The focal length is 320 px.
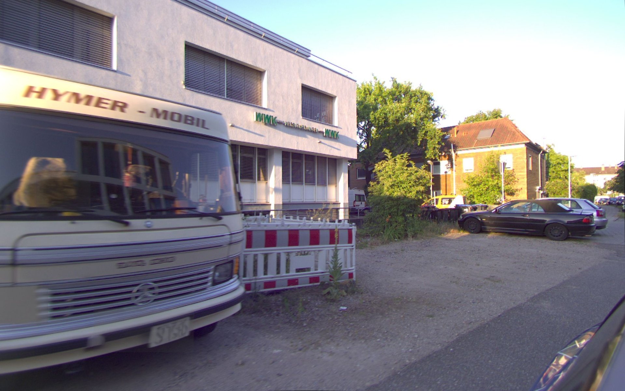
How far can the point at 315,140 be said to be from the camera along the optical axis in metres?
17.4

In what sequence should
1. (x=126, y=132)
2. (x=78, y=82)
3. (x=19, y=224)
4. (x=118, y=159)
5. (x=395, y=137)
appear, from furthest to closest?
(x=395, y=137)
(x=118, y=159)
(x=126, y=132)
(x=78, y=82)
(x=19, y=224)

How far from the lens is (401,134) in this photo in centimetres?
2748

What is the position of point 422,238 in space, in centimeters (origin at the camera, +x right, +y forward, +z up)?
(400, 1136, -158)

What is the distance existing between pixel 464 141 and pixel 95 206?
33491mm

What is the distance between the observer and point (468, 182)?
99.8 feet

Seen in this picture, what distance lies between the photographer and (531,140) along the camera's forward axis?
27.2 m

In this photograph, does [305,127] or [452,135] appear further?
[452,135]

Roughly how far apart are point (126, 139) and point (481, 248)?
9470 mm

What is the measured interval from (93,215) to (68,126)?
857mm

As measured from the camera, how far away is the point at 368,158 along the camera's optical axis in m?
34.4

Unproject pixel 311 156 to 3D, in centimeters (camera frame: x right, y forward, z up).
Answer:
(15, 1832, 191)

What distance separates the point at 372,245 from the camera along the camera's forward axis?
975 centimetres

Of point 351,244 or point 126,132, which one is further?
point 351,244

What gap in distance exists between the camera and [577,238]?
1089 centimetres

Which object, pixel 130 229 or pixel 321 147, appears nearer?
pixel 130 229

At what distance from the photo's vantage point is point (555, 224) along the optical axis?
1110 centimetres

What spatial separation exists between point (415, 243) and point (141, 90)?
30.7ft

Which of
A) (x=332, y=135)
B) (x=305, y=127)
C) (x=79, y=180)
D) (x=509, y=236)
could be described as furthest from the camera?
(x=332, y=135)

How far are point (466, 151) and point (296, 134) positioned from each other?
69.3 feet

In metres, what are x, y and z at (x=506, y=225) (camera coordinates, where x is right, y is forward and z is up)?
(7.49, 12.18, -1.24)

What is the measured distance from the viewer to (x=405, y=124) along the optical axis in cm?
2689

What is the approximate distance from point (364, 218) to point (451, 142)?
2324 cm
